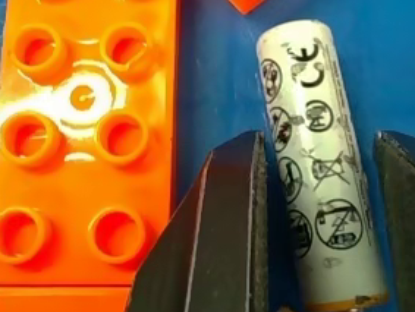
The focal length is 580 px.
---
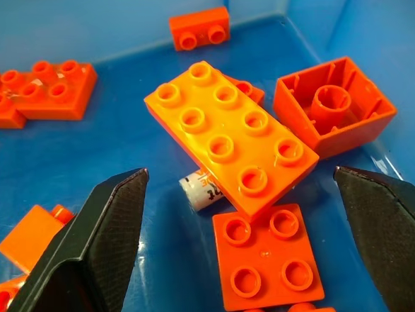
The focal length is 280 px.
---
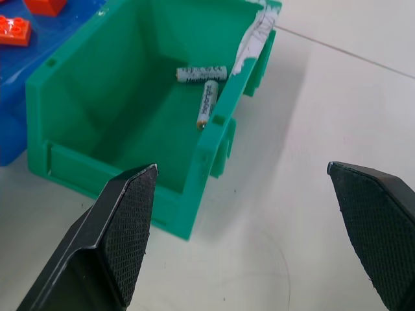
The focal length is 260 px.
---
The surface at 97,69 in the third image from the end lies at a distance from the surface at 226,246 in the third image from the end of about 1.7 inches.
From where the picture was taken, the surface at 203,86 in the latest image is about 10.3 inches away.
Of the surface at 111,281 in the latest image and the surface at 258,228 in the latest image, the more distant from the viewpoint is the surface at 258,228 in the latest image.
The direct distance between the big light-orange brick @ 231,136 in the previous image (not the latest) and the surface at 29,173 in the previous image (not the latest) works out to 3.7 inches.
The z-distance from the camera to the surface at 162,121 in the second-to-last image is 4.3 inches.
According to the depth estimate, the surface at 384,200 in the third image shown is 2.7 inches from the camera.
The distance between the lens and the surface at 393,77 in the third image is 11.6 inches.
